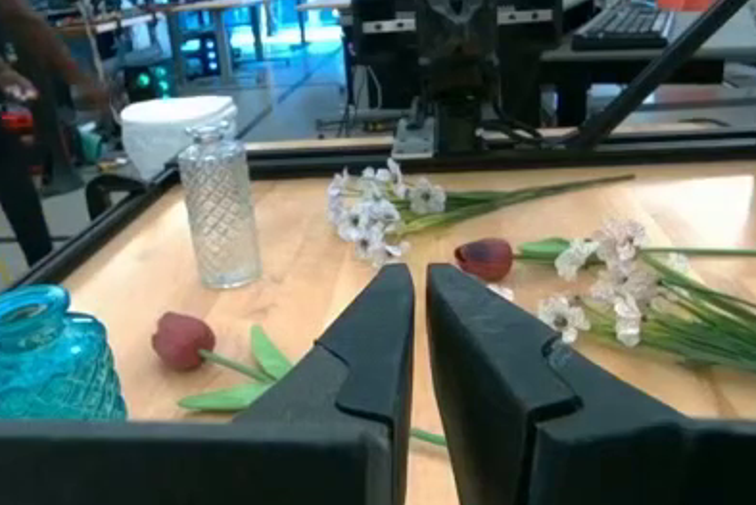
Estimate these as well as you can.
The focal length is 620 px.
For the broad green leaf at <271, 360>, the stationary target, which direction must the blue vase at <37, 371> be moved horizontally in the image?

Right

Is moving left what the red tulip at <183, 338> must do to come in line with the stationary gripper? True or false?

False

does moving the red tulip at <183, 338> to the blue vase at <37, 371> mean bringing it closer to the camera or farther from the camera?

Closer

To avoid the red tulip at <183, 338>, does the gripper need to move down or up in the image?

Up

What's the vertical direction in the image for the gripper to approach the broad green leaf at <271, 360>?

Down

do the fingertips undershoot the broad green leaf at <271, 360> when the gripper goes 500 mm forward? True or false?

False

